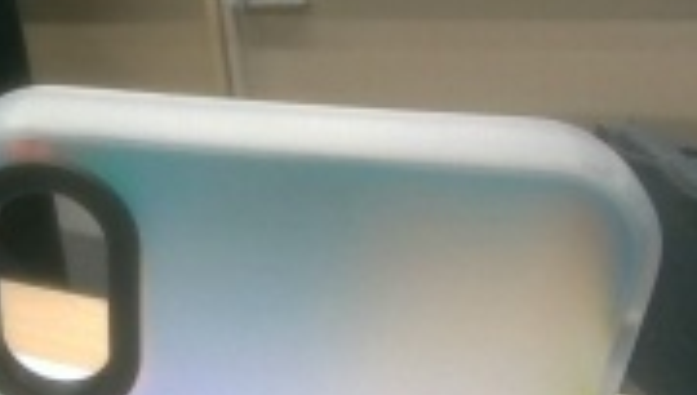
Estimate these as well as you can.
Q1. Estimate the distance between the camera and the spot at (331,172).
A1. 7.8 cm

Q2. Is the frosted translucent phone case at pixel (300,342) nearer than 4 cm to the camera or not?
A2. no

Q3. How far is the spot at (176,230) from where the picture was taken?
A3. 8.0 cm

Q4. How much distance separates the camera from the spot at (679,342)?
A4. 9.9 cm

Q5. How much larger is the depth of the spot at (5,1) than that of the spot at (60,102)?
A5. 129.2 cm

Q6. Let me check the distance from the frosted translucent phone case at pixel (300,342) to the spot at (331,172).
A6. 1.9 cm

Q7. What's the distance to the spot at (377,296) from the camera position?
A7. 8.5 cm

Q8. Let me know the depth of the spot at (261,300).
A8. 8.4 cm

